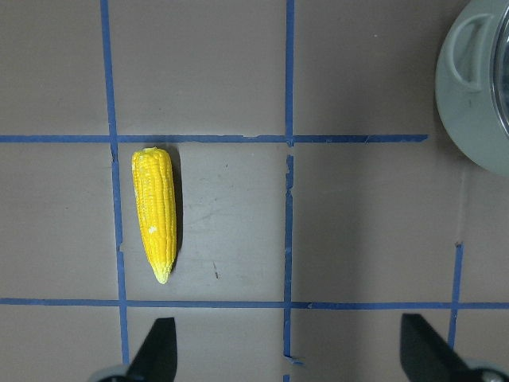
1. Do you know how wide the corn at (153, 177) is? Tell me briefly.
Measured across, the corn at (153, 177) comes to 4.6 cm.
